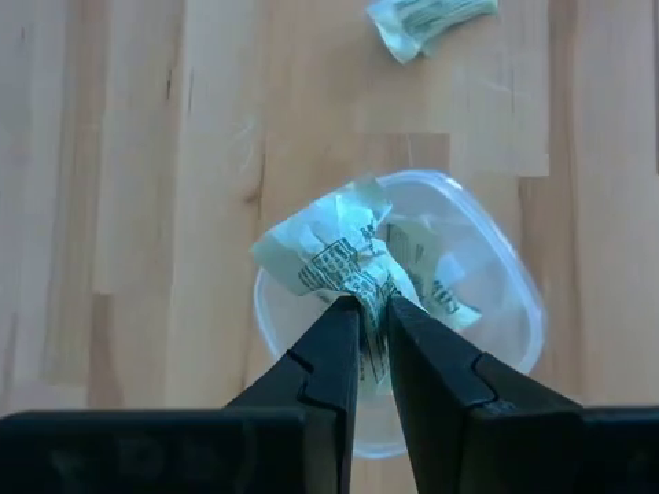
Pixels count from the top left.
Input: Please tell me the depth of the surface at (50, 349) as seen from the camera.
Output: 9.2 inches.
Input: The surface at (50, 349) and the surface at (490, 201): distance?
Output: 9.1 inches.
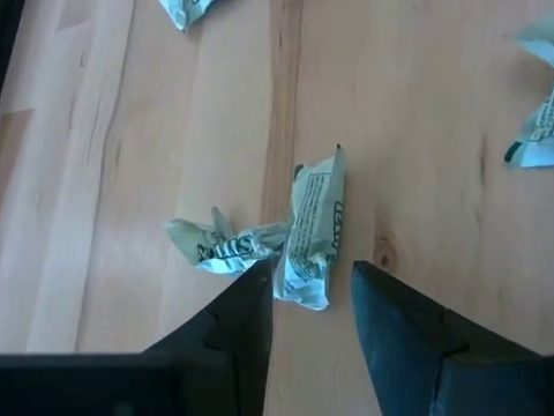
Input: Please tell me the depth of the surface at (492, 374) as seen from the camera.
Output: 1.8 inches.
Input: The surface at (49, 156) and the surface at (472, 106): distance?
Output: 8.7 inches.
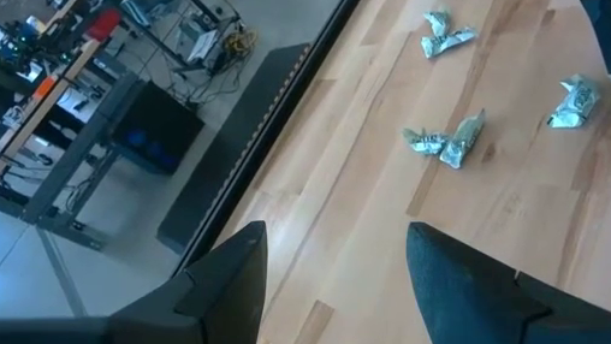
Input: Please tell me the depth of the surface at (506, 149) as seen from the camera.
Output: 11.9 inches.
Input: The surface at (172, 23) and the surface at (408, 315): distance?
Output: 154.0 inches.
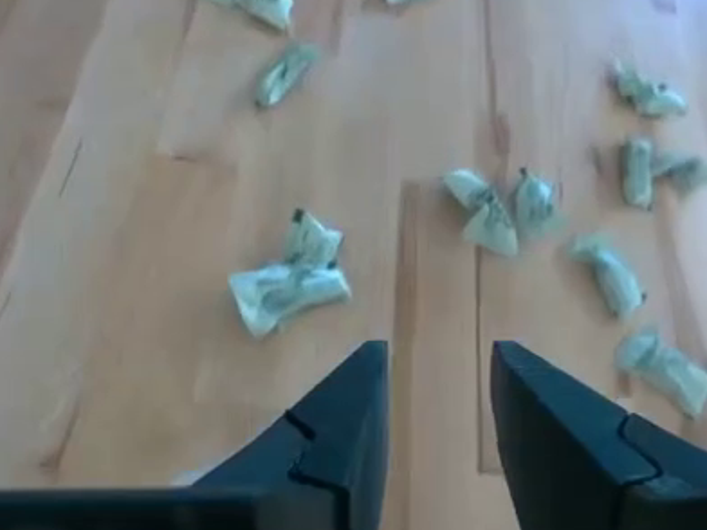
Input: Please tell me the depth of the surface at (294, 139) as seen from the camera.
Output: 12.9 inches.
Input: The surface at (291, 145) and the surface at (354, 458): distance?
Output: 11.0 inches.
